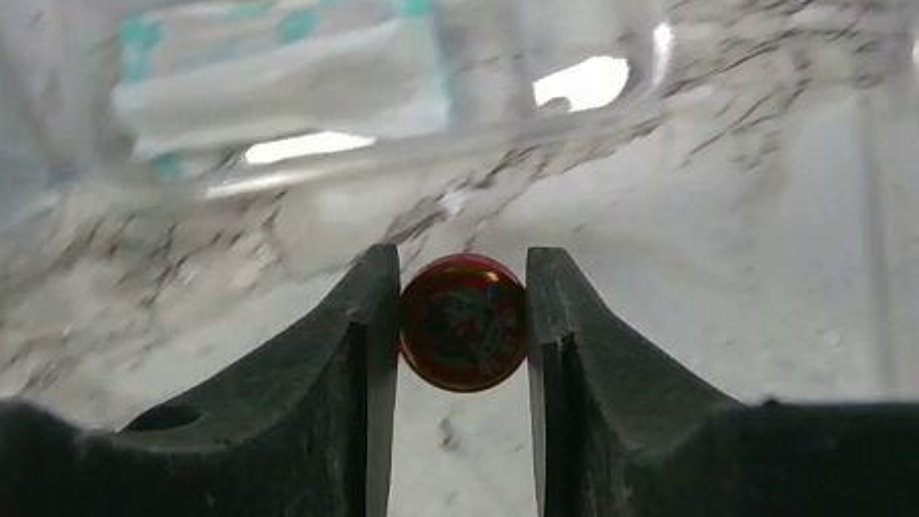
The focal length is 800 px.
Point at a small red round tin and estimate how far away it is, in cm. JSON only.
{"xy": [463, 321], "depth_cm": 14.4}
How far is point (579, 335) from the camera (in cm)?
9.9
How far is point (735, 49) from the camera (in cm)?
22.4
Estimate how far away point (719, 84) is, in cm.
22.4
